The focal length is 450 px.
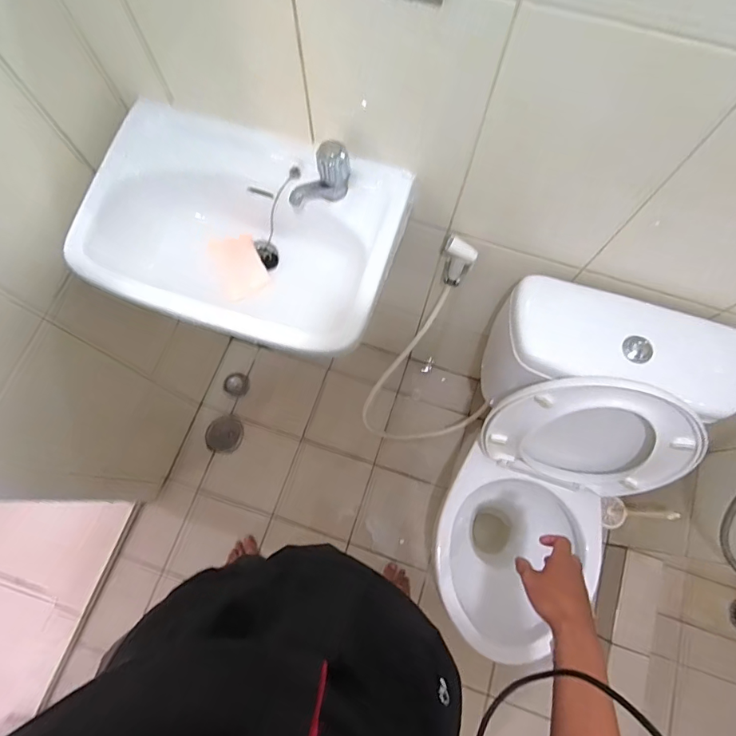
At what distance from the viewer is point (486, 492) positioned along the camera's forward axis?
1182 millimetres

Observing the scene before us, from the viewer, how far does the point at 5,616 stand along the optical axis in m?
1.28

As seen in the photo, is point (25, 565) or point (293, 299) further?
point (25, 565)

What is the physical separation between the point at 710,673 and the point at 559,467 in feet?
3.15

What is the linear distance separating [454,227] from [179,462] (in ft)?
3.62

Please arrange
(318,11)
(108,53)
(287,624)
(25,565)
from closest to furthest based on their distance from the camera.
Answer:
(287,624) → (318,11) → (108,53) → (25,565)

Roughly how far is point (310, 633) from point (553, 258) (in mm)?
699

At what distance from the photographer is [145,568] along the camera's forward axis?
130.7cm

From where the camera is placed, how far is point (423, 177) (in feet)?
2.30

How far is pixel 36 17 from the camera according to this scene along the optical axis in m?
0.58

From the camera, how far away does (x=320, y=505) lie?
1389 mm

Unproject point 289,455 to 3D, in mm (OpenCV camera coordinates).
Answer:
(-248, 276, 1415)

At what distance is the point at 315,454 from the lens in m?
1.42

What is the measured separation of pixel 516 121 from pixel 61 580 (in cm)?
158.8

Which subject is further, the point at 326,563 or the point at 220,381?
the point at 220,381

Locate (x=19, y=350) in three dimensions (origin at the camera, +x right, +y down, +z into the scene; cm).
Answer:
(-55.7, -2.7, 71.7)

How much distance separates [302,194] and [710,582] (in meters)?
1.60

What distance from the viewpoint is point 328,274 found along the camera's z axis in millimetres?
866

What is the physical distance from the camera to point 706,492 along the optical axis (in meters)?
1.03

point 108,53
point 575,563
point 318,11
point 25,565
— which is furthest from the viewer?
point 25,565

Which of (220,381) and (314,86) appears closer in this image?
(314,86)

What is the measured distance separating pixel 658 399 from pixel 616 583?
79.7 centimetres

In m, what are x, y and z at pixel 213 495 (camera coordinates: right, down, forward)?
(-0.472, 0.389, 1.370)
